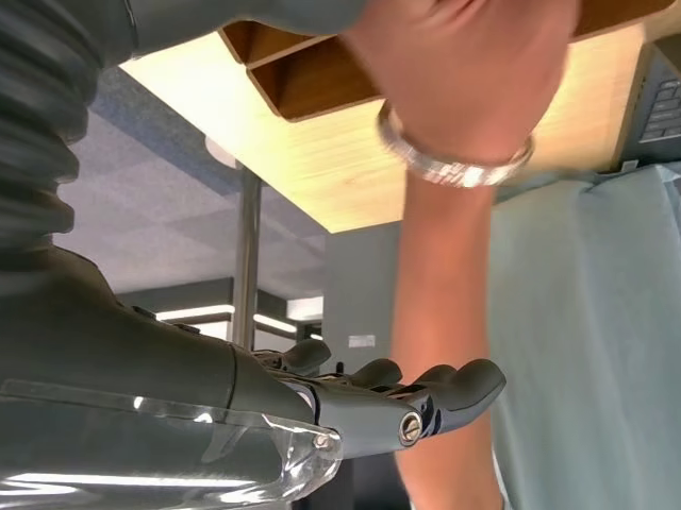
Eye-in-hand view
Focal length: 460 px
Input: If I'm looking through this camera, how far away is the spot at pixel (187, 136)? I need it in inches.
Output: roughly 68.9 inches
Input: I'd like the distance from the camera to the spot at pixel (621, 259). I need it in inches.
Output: roughly 19.0 inches
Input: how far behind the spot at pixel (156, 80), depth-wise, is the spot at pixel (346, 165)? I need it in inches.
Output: roughly 5.7 inches
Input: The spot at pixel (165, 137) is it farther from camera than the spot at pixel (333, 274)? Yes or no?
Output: yes
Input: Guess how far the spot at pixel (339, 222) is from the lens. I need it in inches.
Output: roughly 28.2 inches
